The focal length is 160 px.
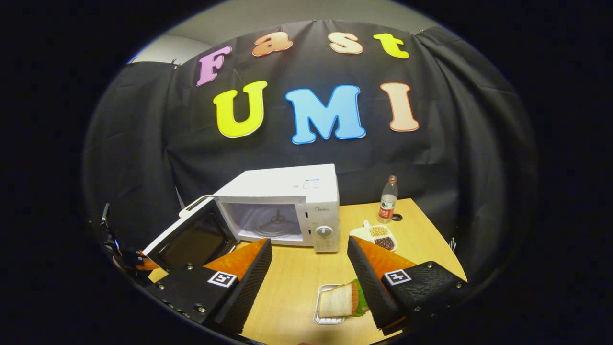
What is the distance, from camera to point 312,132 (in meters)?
0.664

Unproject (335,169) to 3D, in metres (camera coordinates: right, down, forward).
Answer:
(0.134, -0.034, 0.707)

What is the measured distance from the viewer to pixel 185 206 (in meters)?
0.657

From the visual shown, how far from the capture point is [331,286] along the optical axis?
0.316 meters

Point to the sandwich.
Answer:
(340, 299)

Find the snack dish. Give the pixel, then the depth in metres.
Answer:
[375, 235], 0.483 metres

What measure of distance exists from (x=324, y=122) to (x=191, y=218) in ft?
2.166

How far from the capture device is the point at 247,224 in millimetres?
569

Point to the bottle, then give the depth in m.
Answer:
(389, 199), 0.514 m

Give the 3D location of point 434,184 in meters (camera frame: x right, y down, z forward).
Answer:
(0.709, 0.054, 0.634)

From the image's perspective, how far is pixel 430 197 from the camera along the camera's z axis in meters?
0.644

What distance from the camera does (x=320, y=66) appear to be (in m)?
0.549

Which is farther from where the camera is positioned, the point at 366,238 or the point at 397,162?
the point at 397,162

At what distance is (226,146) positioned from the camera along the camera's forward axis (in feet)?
2.266

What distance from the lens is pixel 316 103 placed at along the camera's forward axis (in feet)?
2.030

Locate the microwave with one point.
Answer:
(288, 206)

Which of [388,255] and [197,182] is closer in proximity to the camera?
[388,255]

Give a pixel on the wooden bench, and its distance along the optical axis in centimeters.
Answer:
[297, 278], 36.8 centimeters

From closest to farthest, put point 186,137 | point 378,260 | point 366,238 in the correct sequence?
point 378,260, point 366,238, point 186,137

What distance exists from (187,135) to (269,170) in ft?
1.851

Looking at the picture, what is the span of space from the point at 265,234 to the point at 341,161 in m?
0.488

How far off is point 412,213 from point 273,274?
63.2 cm
